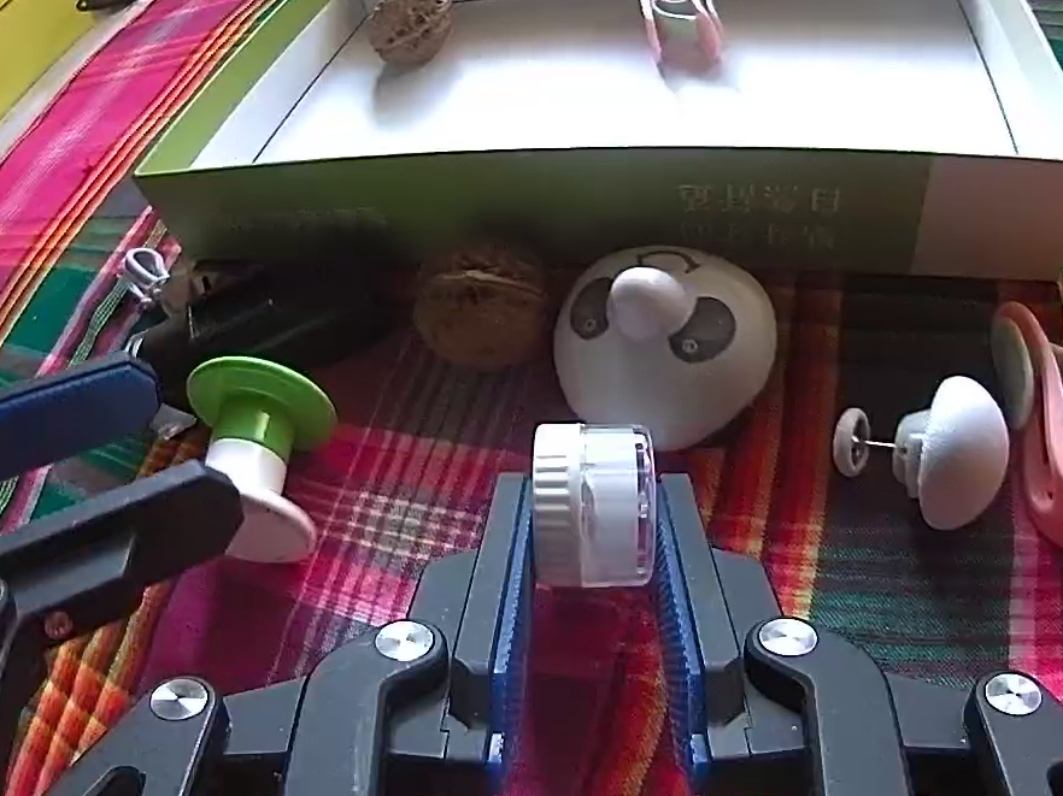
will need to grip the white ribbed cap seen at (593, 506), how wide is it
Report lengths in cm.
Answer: For the white ribbed cap seen at (593, 506), the width is 1.8 cm.
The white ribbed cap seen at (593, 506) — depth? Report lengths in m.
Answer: The white ribbed cap seen at (593, 506) is at a depth of 0.106 m.
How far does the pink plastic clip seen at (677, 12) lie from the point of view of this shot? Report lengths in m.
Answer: The distance from the camera to the pink plastic clip seen at (677, 12) is 0.219 m.
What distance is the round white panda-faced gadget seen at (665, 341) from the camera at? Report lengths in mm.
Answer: The round white panda-faced gadget seen at (665, 341) is at a depth of 134 mm.
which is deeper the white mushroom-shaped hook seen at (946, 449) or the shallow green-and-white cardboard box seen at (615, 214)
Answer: From the camera's viewpoint, the farther of the white mushroom-shaped hook seen at (946, 449) and the shallow green-and-white cardboard box seen at (615, 214) is the shallow green-and-white cardboard box.
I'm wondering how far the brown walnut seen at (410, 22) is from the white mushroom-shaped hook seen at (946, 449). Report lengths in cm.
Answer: A string stretched from the white mushroom-shaped hook seen at (946, 449) to the brown walnut seen at (410, 22) would measure 21.3 cm.
